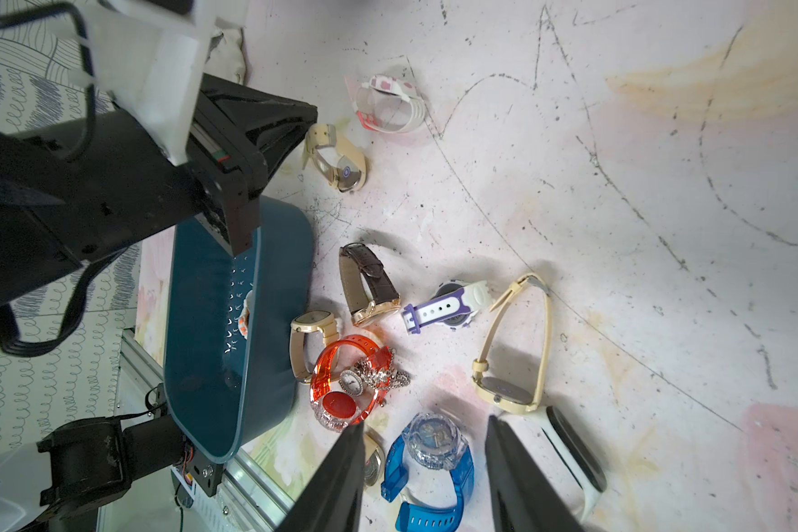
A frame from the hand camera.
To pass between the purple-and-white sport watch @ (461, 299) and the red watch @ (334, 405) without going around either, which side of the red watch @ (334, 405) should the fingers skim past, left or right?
right
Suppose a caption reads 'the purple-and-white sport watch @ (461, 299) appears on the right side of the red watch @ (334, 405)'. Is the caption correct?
yes
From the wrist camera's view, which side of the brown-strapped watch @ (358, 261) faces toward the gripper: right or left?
right
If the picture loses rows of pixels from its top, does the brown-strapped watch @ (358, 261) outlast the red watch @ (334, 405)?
no
